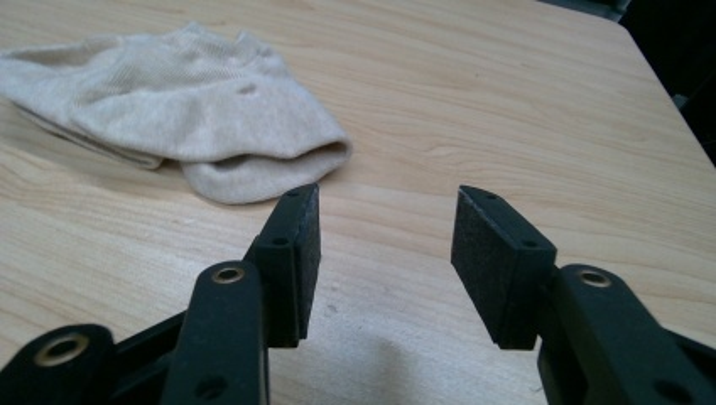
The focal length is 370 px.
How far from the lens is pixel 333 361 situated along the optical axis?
0.118 m

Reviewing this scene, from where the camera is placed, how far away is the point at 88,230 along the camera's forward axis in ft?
0.446

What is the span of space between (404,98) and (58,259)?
189 millimetres

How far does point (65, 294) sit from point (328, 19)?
0.256 m

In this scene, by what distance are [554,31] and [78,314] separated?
0.423 metres

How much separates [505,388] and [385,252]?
63mm

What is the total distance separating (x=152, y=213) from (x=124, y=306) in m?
0.039

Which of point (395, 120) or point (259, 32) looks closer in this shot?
point (395, 120)

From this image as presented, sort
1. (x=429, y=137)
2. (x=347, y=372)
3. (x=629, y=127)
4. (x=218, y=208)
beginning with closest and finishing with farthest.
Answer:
(x=347, y=372)
(x=218, y=208)
(x=429, y=137)
(x=629, y=127)

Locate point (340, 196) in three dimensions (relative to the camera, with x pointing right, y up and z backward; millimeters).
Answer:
(-8, 2, -166)

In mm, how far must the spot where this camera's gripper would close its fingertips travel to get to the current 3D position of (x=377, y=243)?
41

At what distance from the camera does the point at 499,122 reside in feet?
0.756

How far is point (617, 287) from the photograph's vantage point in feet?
0.209

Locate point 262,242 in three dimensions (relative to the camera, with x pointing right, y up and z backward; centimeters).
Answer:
(-1.9, -0.8, -7.3)

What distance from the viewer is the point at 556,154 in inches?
8.56

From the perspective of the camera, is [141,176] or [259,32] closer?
[141,176]

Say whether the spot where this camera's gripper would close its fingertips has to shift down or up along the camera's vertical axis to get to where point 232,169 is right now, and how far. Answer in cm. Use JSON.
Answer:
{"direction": "up", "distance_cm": 2.0}

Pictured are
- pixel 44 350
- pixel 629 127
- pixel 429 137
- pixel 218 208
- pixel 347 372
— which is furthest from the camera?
pixel 629 127

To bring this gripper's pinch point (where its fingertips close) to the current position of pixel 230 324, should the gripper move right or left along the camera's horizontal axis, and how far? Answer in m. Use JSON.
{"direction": "left", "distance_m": 0.028}

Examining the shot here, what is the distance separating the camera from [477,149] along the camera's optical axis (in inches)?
8.18

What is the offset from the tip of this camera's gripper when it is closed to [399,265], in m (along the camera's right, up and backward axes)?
(0.008, -0.019, -0.034)

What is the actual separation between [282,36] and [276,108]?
4.70 inches

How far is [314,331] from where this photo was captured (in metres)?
0.124

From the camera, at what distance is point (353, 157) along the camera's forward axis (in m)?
0.185

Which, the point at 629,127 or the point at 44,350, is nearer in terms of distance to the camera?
the point at 44,350

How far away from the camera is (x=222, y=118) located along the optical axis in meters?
0.162

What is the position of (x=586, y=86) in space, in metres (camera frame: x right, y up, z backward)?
(0.180, 0.091, -0.286)
